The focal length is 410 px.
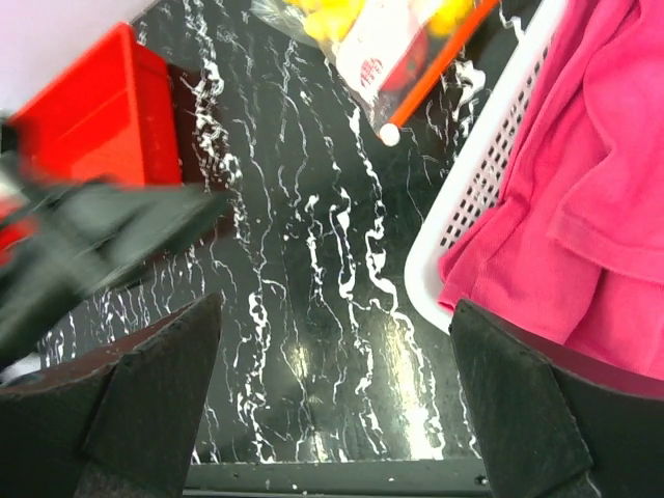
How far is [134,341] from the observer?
3.98 inches

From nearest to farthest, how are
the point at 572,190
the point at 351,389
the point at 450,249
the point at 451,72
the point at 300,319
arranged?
the point at 572,190, the point at 450,249, the point at 451,72, the point at 351,389, the point at 300,319

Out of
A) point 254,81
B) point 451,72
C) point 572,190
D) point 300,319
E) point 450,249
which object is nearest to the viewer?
point 572,190

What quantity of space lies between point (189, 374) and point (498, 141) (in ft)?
0.852

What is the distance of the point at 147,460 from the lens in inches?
3.71

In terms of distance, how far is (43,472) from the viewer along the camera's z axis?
0.208 feet

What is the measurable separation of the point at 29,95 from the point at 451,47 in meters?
0.840

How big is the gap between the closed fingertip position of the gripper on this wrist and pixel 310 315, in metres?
0.320

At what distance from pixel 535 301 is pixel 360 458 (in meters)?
0.264

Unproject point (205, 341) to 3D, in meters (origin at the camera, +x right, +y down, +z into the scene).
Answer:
(-0.043, 0.029, 0.134)

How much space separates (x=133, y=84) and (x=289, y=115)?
221 mm

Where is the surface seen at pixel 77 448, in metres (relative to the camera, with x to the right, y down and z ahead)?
(-0.045, 0.034, 0.069)

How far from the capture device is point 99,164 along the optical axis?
712 mm

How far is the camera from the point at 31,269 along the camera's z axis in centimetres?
27.7

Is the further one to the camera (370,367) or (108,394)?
(370,367)

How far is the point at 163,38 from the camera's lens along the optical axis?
2.059 feet

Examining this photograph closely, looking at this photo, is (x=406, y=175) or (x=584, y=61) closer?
(x=584, y=61)

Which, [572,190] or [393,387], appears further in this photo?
[393,387]

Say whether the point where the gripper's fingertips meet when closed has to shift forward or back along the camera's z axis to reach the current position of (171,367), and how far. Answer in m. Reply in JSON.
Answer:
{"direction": "back", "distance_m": 0.042}

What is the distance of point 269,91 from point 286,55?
0.049 meters

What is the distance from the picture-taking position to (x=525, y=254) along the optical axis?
0.278m

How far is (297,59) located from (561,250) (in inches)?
15.11

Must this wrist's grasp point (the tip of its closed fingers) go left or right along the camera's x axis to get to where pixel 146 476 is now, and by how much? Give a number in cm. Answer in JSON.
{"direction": "left", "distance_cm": 4.2}

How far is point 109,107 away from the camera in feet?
2.250

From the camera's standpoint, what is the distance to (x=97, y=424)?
0.244 feet

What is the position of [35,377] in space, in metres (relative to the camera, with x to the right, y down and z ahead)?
(-0.060, 0.025, 0.080)

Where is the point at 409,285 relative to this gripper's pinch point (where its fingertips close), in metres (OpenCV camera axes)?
(0.055, 0.004, 0.150)
